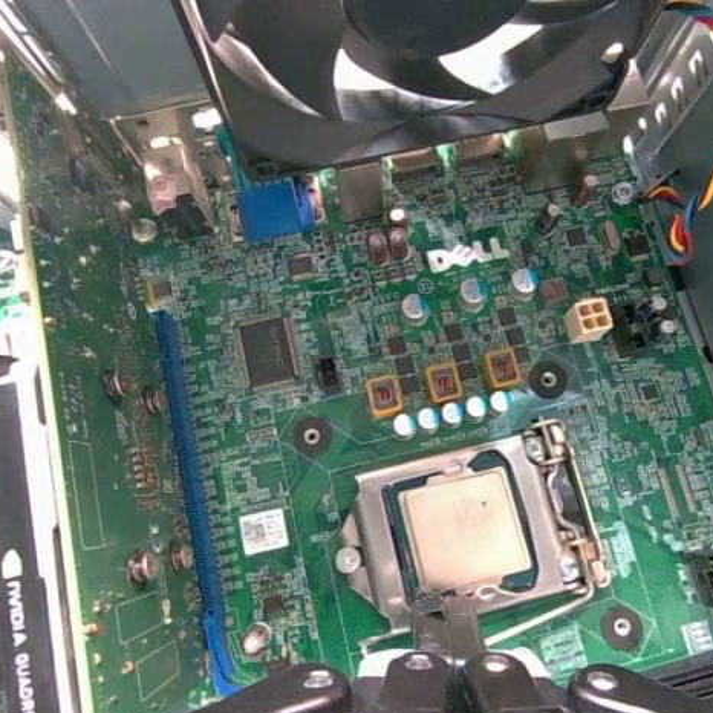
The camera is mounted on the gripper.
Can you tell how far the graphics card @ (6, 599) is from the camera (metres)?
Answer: 0.106 metres.
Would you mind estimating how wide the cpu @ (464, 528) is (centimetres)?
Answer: 3.2 centimetres.
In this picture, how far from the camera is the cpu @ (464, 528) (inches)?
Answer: 6.8 inches.
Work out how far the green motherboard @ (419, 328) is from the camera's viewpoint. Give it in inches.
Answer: 7.5 inches.
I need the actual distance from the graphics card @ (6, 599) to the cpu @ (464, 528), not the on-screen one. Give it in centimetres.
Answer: 11.0 centimetres.
